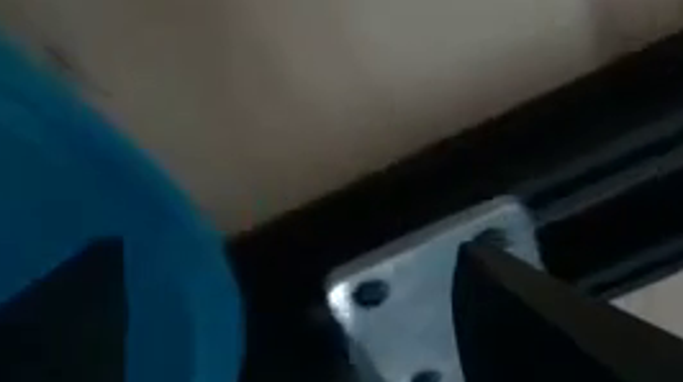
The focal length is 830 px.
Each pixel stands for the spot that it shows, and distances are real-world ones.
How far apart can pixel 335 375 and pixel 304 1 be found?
3.56 inches

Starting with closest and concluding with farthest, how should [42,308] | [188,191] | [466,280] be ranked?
[42,308] < [466,280] < [188,191]

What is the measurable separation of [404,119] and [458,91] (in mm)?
14

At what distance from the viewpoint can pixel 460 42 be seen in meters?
0.18

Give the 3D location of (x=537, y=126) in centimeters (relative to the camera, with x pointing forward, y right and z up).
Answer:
(20.1, 4.4, 1.5)

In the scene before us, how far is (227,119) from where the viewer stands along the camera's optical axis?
0.18 meters

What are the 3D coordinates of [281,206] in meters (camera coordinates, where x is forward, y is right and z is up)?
(0.204, -0.015, -0.004)

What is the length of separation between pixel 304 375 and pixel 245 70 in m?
0.07

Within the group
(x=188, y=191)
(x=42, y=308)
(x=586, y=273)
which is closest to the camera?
(x=42, y=308)

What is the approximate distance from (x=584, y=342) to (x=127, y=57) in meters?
0.11

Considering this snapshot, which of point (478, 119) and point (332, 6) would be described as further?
point (478, 119)

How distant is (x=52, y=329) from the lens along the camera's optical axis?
0.08 metres

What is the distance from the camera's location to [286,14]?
163 millimetres

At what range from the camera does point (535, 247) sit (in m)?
0.21

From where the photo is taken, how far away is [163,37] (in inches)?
6.20

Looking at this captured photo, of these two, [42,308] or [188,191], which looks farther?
[188,191]

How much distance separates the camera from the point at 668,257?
236 mm

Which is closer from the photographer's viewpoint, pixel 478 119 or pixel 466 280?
pixel 466 280

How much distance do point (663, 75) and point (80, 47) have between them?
131 millimetres

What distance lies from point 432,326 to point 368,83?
0.07 m

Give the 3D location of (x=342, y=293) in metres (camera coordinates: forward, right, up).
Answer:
(0.201, 0.000, -0.024)

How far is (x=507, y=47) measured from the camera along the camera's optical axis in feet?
0.62

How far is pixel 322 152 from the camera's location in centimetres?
19.5
